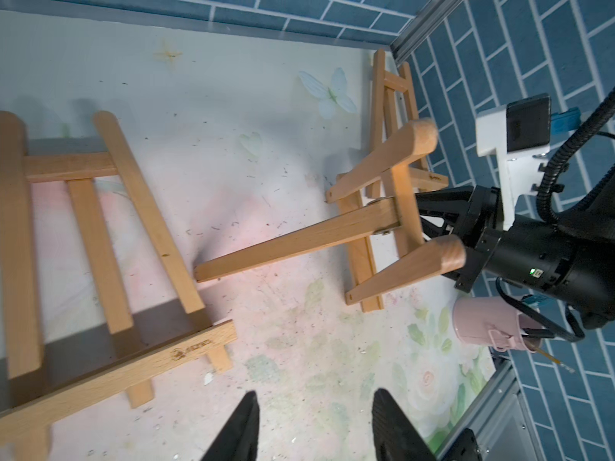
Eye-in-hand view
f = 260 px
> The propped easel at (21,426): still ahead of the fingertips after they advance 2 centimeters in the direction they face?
yep
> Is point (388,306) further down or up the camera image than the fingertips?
up
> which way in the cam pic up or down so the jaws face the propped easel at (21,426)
down
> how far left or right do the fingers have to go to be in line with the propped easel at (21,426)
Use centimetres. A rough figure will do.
left: 22 centimeters
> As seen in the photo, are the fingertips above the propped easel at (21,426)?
yep
